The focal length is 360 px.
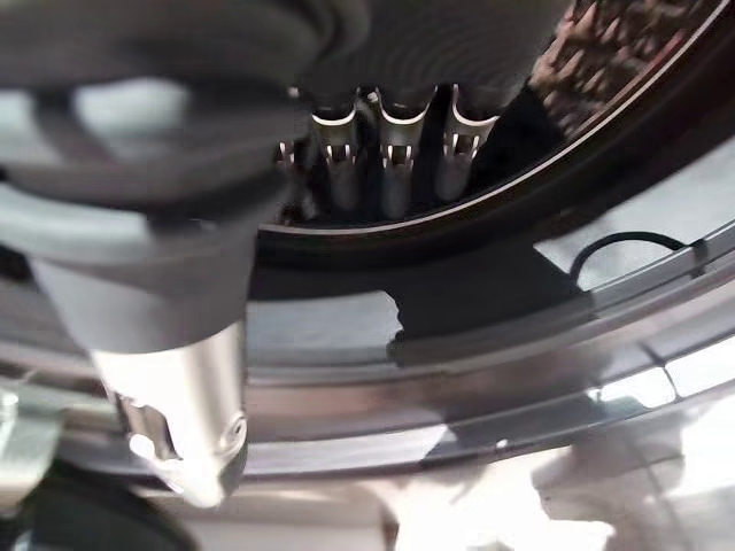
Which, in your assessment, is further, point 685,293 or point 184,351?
point 685,293

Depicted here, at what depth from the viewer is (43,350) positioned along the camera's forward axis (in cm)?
12.3

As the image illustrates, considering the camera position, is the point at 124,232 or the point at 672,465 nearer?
the point at 124,232

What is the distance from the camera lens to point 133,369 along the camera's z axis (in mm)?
69

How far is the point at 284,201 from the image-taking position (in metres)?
0.064

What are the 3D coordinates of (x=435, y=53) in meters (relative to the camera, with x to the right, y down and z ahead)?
(0.015, -0.043, 0.066)

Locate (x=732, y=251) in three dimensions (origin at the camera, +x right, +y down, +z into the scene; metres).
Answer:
(0.143, -0.015, 0.134)

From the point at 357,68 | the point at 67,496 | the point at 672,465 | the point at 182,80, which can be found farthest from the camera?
the point at 672,465

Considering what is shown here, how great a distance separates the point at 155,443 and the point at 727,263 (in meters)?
0.197

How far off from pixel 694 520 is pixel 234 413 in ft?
0.802

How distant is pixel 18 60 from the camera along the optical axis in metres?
0.037

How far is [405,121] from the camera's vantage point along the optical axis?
124 millimetres

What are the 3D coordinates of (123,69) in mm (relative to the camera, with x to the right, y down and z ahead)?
(-25, -25, 41)

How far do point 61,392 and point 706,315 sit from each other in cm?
23.6

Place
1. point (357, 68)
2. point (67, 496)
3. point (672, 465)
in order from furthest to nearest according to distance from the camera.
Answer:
point (672, 465), point (67, 496), point (357, 68)

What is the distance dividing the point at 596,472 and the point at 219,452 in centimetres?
17.0

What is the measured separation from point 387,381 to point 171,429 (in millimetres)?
96

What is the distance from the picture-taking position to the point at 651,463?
6.46 inches

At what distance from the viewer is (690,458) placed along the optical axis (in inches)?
6.39

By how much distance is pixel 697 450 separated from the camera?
159 millimetres

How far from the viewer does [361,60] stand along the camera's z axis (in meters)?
0.065

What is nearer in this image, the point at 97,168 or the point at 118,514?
the point at 97,168
